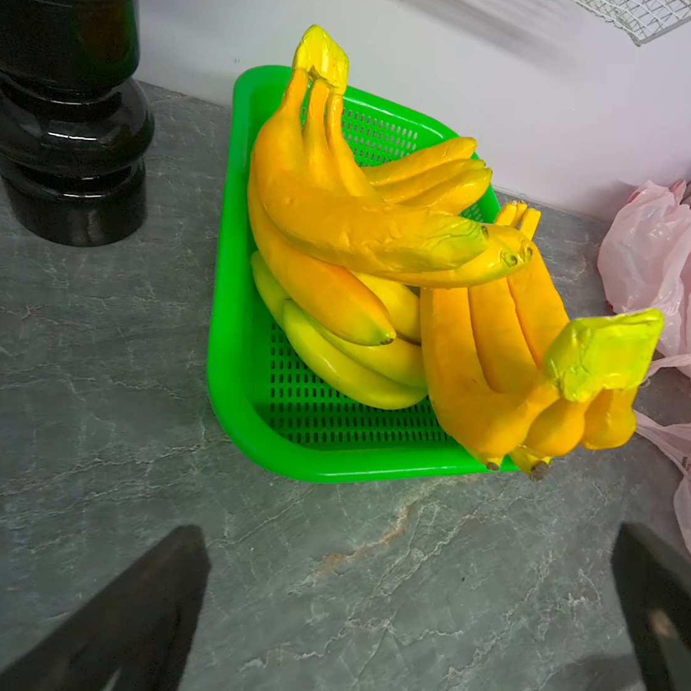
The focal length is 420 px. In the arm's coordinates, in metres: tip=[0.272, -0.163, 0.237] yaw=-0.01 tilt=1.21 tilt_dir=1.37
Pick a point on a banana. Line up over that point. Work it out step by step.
Banana: pixel (360, 384)
Spot straight below the gripper: (237, 633)
Gap right in the image ≈ 0.045 m
Gap up in the image ≈ 0.137 m
Image right, in the arm's axes = (cos(yaw), sin(yaw)) = (cos(-0.01), sin(-0.01)) = (1.000, -0.010)
Image up, in the arm's axes = (-sin(yaw), cos(yaw)) = (0.010, 1.000)
Move = gap right × image right + gap up × image up = 0.045 × (1.000, -0.010) + 0.137 × (0.010, 1.000) = (0.046, 0.137) m
New position = tip + move = (0.272, -0.163) + (0.046, 0.137) = (0.318, -0.026) m
Length of the move = √(0.046² + 0.137²) = 0.145 m
Already lined up (within 0.02 m)? 0.145 ≥ 0.02, so no
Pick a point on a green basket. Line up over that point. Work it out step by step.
Green basket: pixel (298, 428)
Spot straight below the gripper: (237, 633)
Gap right in the image ≈ 0.016 m
Gap up in the image ≈ 0.122 m
Image right, in the arm's axes = (cos(yaw), sin(yaw)) = (cos(-0.01), sin(-0.01)) = (1.000, -0.010)
Image up, in the arm's axes = (-sin(yaw), cos(yaw)) = (0.010, 1.000)
Move = gap right × image right + gap up × image up = 0.016 × (1.000, -0.010) + 0.122 × (0.010, 1.000) = (0.017, 0.122) m
New position = tip + move = (0.272, -0.163) + (0.017, 0.122) = (0.289, -0.041) m
Length of the move = √(0.017² + 0.122²) = 0.123 m
Already lined up (within 0.02 m)? 0.123 ≥ 0.02, so no
